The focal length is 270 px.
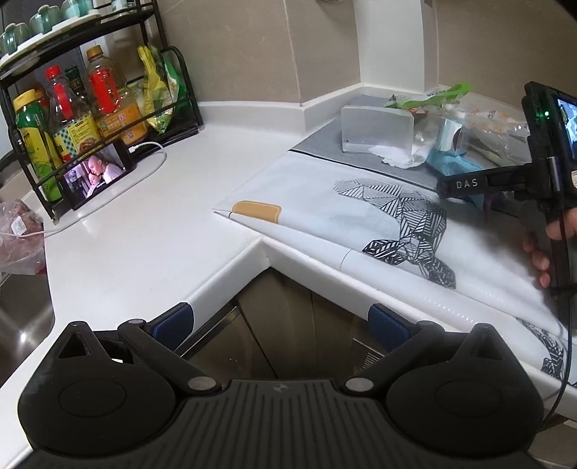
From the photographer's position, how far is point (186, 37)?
457 millimetres

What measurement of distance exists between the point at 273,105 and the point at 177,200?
0.803ft

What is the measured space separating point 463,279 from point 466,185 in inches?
3.24

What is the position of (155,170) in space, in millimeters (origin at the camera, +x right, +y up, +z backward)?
(-242, 133, -460)

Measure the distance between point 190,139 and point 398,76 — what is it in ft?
1.58

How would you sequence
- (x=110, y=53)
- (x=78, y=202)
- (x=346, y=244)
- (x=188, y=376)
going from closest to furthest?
(x=188, y=376) < (x=346, y=244) < (x=78, y=202) < (x=110, y=53)

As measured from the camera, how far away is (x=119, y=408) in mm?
44

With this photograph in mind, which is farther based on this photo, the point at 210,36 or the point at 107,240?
the point at 210,36

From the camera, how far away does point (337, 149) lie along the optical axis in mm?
370

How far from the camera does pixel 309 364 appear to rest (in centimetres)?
49.8

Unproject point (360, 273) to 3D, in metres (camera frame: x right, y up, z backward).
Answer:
(0.062, -0.026, -0.208)

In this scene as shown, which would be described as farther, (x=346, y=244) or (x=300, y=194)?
(x=300, y=194)

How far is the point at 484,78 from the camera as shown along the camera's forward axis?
0.41 m

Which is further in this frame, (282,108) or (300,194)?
(282,108)

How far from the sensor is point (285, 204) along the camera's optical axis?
10.73 inches

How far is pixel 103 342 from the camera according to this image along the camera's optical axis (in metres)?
0.08

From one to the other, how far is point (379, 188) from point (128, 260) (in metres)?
0.30

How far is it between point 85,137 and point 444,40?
83.5 centimetres

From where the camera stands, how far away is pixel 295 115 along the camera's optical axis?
0.42 metres

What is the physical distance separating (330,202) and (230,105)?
38.5 cm

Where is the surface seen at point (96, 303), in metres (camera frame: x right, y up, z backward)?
(-0.204, -0.069, -0.236)

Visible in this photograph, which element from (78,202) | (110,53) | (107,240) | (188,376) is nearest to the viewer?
(188,376)

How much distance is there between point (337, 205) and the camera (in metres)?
0.26
